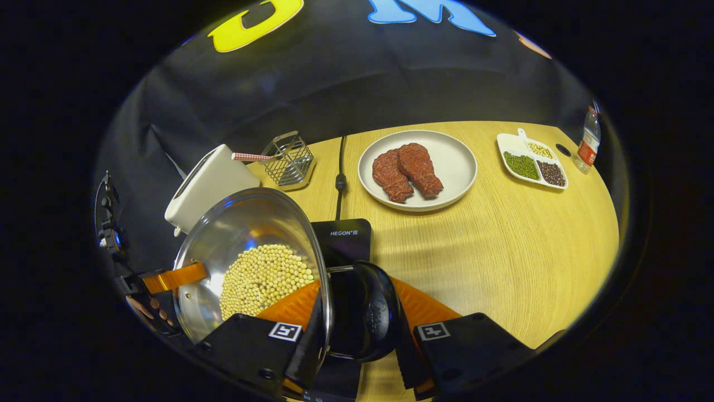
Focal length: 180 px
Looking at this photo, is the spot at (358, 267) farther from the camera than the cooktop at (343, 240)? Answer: nope
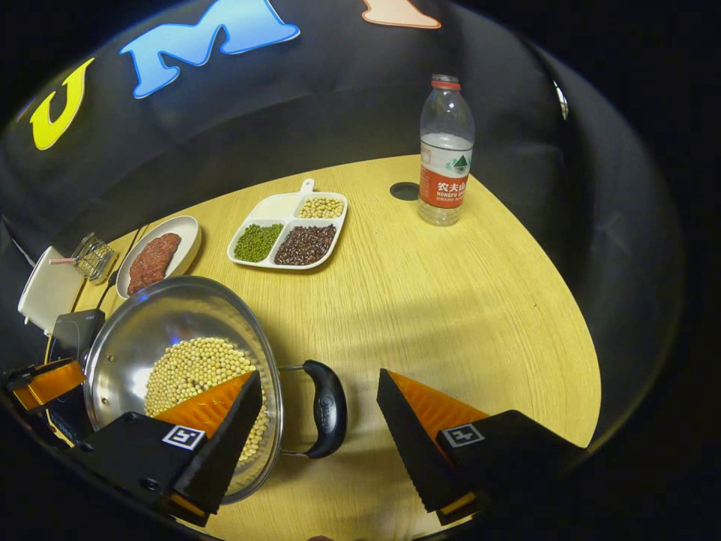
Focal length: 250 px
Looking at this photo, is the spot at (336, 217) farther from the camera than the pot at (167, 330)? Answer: yep
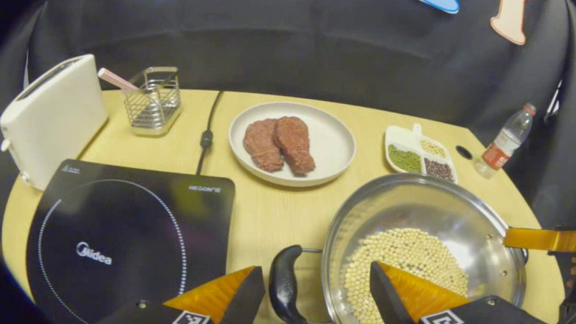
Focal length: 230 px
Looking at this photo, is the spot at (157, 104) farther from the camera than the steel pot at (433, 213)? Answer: yep
